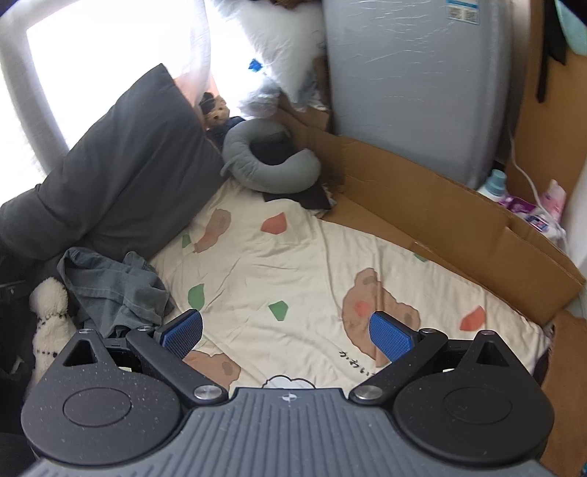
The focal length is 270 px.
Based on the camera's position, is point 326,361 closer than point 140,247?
Yes

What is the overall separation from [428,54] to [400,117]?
7.32 inches

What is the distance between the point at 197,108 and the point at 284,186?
37.6 cm

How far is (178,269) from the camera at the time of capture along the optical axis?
728 mm

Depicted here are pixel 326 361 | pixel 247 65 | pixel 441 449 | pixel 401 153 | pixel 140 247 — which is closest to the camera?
pixel 441 449

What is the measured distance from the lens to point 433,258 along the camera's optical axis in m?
0.658

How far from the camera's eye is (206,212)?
2.643 feet

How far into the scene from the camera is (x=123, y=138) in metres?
0.609

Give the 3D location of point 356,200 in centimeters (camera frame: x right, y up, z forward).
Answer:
(21.3, 15.3, 85.4)

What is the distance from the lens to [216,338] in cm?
58.6

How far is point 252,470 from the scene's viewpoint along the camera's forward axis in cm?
3.5

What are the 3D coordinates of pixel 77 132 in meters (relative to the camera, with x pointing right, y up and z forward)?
(-0.627, 0.344, 0.576)

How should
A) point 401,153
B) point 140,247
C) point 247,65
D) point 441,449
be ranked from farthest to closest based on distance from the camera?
point 247,65
point 140,247
point 401,153
point 441,449

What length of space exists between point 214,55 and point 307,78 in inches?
13.16

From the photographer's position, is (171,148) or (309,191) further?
(309,191)

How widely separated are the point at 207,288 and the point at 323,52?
28.47 inches

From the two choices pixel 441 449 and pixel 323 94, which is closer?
pixel 441 449

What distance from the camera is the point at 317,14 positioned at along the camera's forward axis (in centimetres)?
55.1

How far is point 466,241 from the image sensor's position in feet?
1.848

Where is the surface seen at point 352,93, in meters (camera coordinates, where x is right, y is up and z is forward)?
(0.169, 0.418, 0.639)

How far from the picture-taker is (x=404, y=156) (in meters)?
0.635

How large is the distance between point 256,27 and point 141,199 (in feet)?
1.964

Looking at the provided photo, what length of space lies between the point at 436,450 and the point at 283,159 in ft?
2.791
